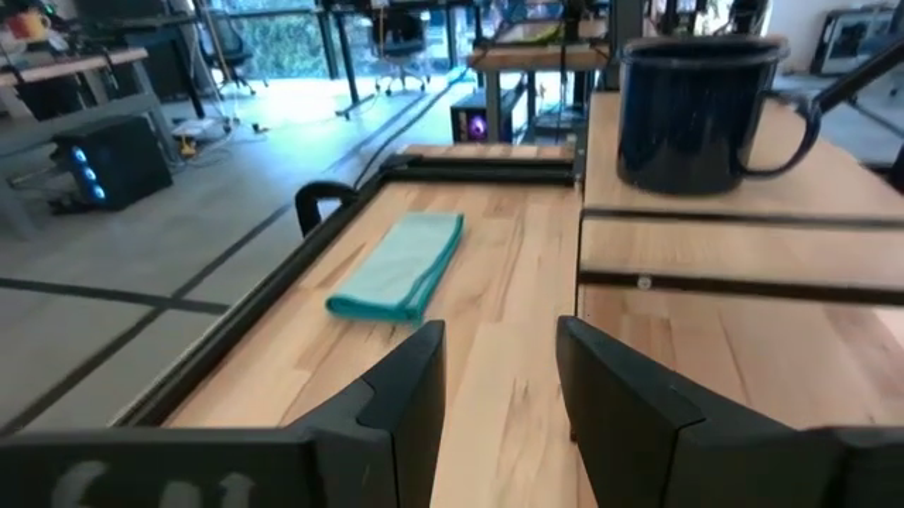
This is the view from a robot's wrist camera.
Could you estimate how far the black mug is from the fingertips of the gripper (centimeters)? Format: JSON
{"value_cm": 24.6}
